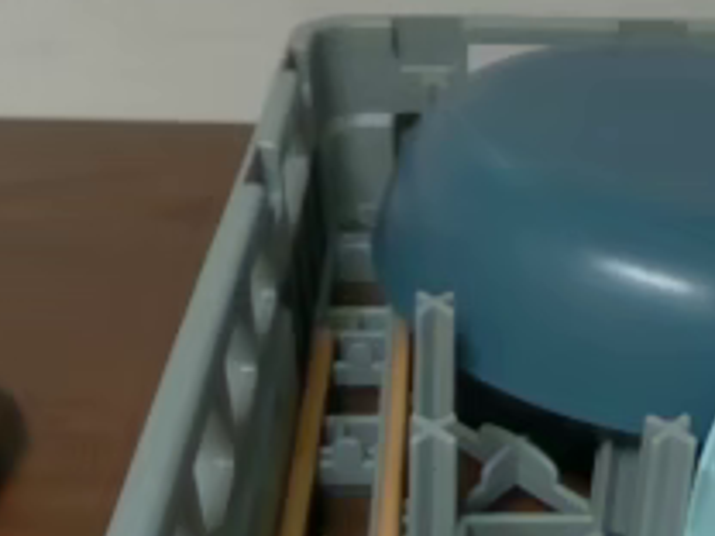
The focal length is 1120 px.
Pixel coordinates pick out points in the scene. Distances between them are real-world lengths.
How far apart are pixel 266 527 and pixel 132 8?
0.371 metres

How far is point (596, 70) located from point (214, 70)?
28.4cm

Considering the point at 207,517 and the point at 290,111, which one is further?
the point at 290,111

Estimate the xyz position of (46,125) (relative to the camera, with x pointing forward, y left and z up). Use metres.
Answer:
(0.631, 0.166, 0.077)

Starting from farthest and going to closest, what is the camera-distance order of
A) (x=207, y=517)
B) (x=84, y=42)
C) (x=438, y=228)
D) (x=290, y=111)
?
(x=84, y=42) > (x=290, y=111) > (x=438, y=228) > (x=207, y=517)

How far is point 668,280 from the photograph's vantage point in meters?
0.283

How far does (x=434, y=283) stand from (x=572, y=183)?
1.88 inches

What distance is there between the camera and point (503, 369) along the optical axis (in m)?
0.301

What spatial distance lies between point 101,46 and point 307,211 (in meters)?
0.244

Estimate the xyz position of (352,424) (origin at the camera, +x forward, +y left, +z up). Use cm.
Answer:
(36.5, 0.1, -5.1)

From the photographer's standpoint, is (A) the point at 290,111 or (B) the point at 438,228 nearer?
(B) the point at 438,228

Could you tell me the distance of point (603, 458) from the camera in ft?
1.001

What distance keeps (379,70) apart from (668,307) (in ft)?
0.730

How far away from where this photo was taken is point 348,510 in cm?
34.3

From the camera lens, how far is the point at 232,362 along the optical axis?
11.82 inches

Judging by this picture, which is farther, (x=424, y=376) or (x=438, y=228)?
(x=438, y=228)

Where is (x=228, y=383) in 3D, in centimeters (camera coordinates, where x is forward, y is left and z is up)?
(29.5, 3.2, -3.0)

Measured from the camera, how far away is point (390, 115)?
478mm

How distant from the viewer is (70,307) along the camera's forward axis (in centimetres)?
47.0

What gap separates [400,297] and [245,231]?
5.1 cm

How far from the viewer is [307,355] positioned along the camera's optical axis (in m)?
0.395

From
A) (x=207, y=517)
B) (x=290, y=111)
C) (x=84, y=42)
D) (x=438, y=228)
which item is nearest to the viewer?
(x=207, y=517)

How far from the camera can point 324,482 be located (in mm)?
348
